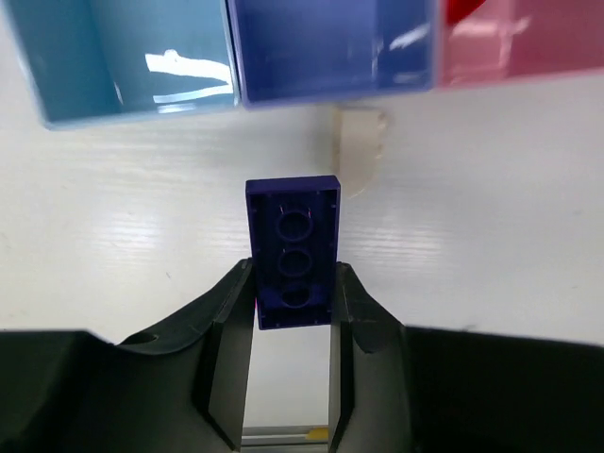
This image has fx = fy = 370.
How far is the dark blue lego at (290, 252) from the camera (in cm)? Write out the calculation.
True span ≈ 3.0 cm
Endpoints: (252, 255), (336, 250)
Span in the image = sqrt((336 - 252)^2 + (255 - 250)^2) = 84 px
Distance = focal length * true span / span in the image = 370 * 3.0 / 84 = 13.2 cm
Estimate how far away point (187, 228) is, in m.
0.232
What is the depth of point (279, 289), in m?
0.112
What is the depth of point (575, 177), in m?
0.240
